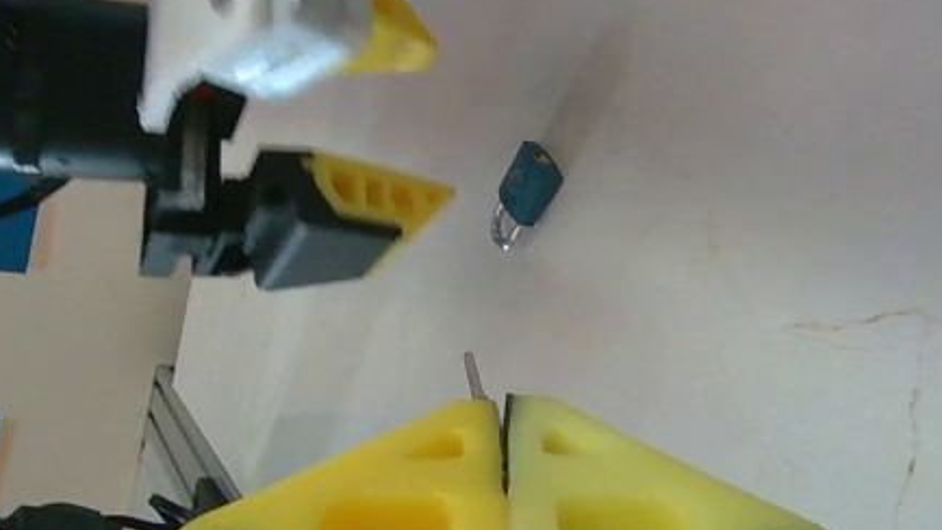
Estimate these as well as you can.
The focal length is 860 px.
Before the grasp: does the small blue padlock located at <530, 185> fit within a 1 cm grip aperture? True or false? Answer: False.
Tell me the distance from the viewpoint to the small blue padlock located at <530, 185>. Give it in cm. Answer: 32.4 cm.
